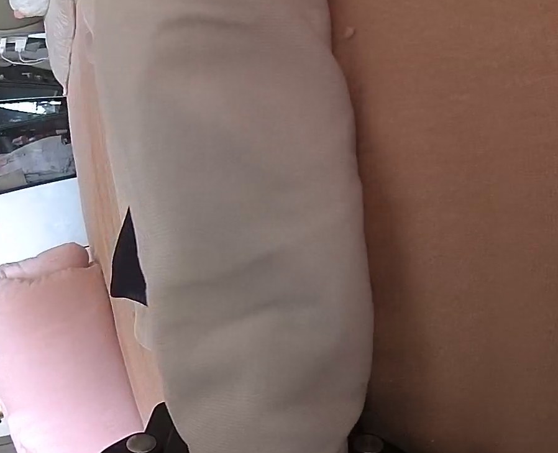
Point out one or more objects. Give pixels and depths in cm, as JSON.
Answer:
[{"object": "rolled white sheer fabric garment", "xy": [248, 192], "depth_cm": 6.7}]

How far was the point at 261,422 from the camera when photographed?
0.066m

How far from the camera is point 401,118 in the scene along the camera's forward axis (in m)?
0.072

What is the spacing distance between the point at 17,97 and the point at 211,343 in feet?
7.899

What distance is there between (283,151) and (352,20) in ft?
0.125

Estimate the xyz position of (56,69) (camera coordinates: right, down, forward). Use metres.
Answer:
(-0.727, -0.553, 1.058)

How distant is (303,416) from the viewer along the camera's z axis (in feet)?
0.220

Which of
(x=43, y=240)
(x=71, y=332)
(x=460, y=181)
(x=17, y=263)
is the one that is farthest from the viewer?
(x=43, y=240)

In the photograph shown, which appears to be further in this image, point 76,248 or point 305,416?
point 76,248

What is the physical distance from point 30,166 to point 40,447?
161.6cm

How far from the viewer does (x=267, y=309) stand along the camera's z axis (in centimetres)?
6.8

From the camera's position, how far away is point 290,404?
0.067 meters

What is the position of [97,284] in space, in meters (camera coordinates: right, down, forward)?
(-0.437, 0.132, 0.844)

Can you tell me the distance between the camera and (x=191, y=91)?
0.065 m

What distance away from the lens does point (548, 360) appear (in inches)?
2.02

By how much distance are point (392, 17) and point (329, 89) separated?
0.021 m

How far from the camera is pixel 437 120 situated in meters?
0.065

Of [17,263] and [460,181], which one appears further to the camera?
[17,263]
